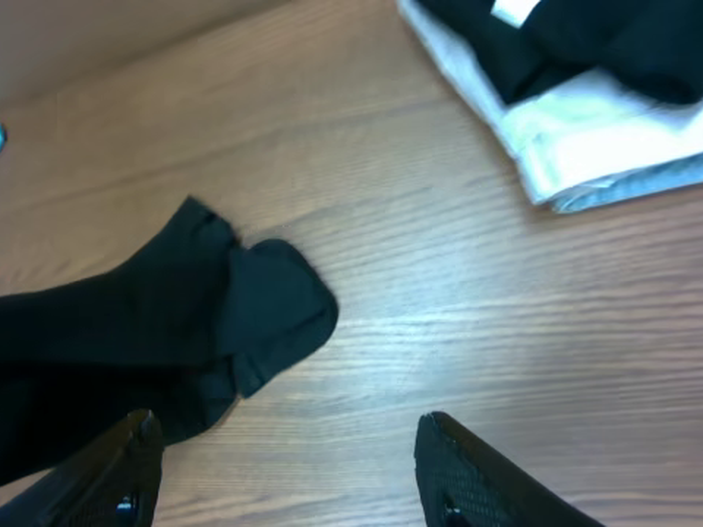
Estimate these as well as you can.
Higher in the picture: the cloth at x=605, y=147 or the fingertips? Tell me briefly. The cloth at x=605, y=147 is higher in the picture.
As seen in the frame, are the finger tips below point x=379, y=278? Yes.
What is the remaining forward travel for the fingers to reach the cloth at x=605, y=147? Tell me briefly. Roughly 0.267 m ahead of the tips.
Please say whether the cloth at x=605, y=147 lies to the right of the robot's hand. yes
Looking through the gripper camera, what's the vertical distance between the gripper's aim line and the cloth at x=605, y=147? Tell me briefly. About 0.006 m up.
